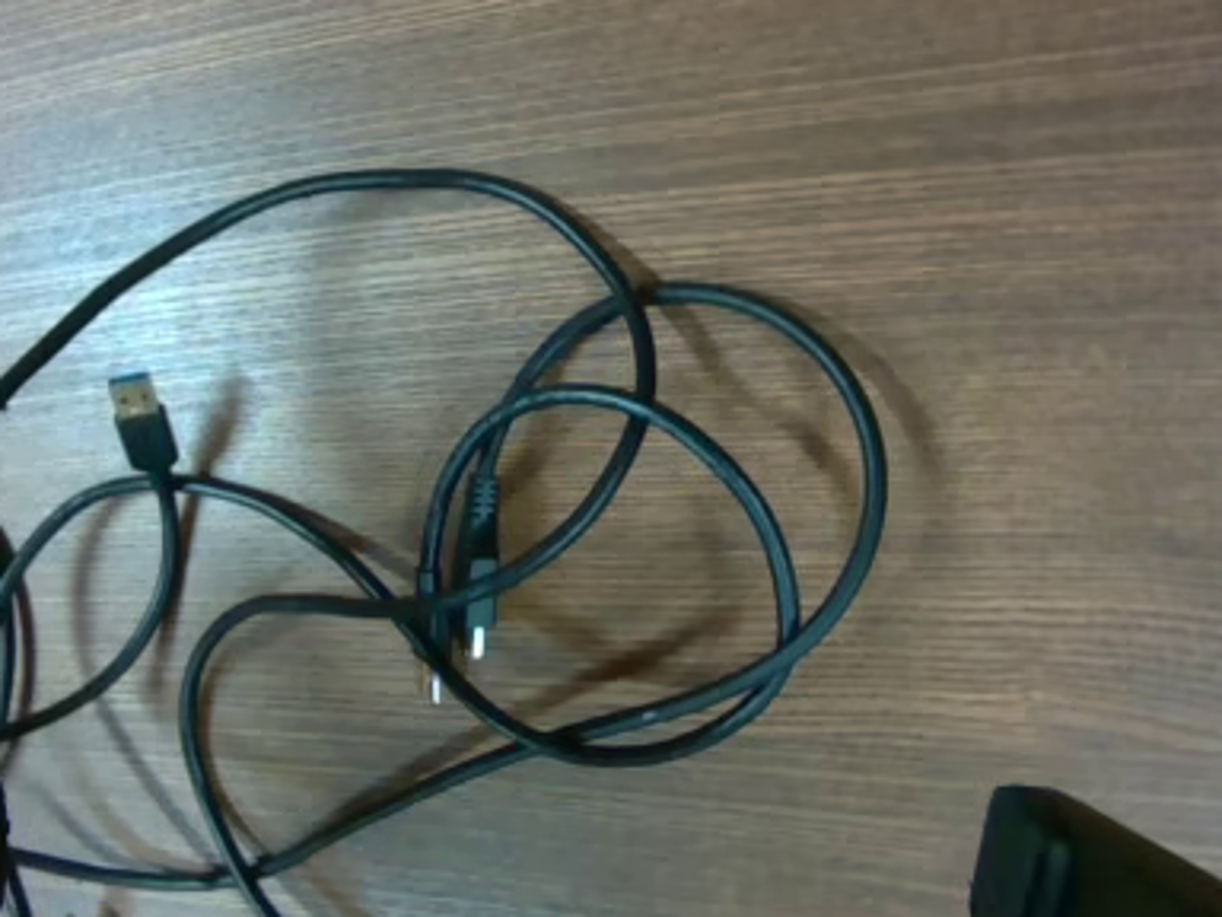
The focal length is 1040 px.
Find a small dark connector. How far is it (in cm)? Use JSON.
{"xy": [138, 409], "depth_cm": 34.0}
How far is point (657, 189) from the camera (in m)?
0.287
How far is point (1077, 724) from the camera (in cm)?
26.1
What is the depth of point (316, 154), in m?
0.318
